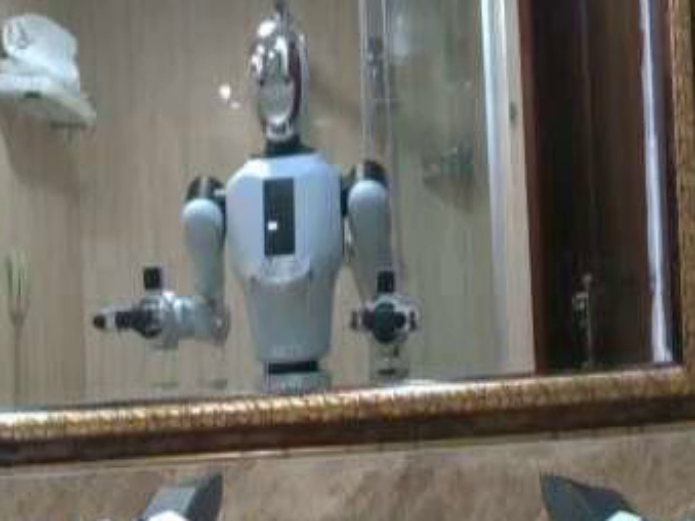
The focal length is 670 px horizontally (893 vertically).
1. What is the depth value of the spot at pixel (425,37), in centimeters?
250 centimeters
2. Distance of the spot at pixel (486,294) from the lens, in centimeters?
246 centimeters
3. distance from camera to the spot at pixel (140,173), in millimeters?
3195 millimeters
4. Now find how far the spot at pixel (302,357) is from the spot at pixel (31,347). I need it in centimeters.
162 centimeters
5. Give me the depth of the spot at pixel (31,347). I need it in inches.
107 inches
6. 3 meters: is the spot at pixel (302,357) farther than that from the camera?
no
